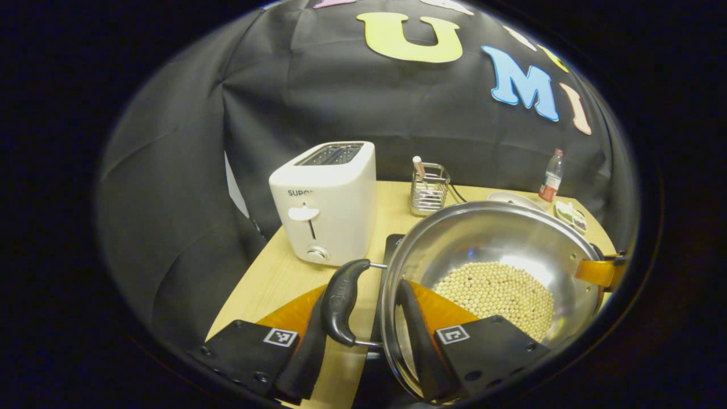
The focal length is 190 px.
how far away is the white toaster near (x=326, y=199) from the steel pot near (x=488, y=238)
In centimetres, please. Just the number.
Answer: 23.2
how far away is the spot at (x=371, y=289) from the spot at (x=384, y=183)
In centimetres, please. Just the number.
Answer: 40.3
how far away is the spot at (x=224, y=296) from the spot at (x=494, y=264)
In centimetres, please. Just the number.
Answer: 75.8
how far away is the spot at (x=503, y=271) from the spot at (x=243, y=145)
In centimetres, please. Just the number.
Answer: 78.5
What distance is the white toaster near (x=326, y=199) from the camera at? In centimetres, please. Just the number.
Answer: 21.0
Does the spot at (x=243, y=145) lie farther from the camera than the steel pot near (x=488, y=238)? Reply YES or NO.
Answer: YES
